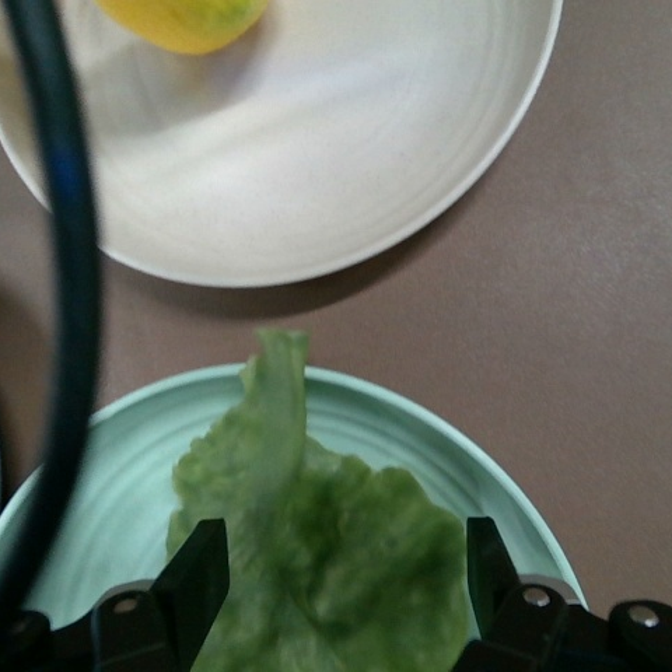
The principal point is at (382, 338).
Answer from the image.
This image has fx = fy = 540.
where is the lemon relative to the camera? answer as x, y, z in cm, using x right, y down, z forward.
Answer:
(-5.8, -9.1, 15.8)
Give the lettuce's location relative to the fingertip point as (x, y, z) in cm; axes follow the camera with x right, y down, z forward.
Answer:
(0.1, 0.6, -0.6)
